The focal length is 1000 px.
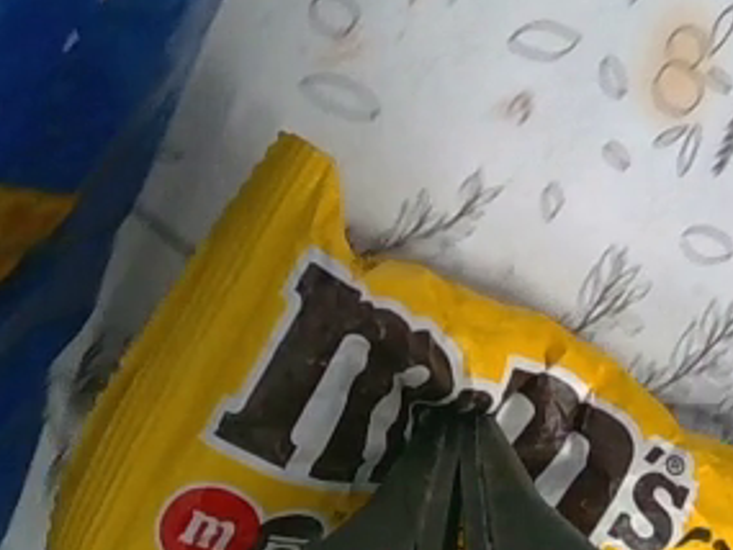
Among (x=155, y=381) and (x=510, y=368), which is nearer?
(x=155, y=381)

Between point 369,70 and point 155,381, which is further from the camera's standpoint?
point 369,70

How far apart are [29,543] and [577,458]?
0.08 meters

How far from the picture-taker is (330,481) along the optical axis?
0.430 feet

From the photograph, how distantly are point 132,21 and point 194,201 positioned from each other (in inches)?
1.70

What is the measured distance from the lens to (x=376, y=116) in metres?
0.14

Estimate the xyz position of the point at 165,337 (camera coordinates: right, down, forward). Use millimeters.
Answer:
(-23, 8, 122)

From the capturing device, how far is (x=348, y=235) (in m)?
0.14

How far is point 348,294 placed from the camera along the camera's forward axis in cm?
12.9

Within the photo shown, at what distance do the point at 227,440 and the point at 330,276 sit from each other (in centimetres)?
2.4

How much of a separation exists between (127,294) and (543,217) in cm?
6.2

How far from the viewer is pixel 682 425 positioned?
0.552 ft

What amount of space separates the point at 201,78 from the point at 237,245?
26 mm

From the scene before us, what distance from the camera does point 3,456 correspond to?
0.12 meters

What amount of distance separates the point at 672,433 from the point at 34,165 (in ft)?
0.34

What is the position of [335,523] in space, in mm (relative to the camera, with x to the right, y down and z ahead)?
(-4, 33, 133)

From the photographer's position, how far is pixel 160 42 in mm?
101

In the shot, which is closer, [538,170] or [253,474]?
[253,474]

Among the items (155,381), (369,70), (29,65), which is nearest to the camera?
(29,65)

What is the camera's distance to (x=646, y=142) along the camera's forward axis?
155 mm

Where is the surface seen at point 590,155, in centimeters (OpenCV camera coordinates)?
(3.5, -1.8, 15.3)

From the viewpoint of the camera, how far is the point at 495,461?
12.2 cm

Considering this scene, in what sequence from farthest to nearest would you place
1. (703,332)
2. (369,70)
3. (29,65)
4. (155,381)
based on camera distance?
(703,332)
(369,70)
(155,381)
(29,65)
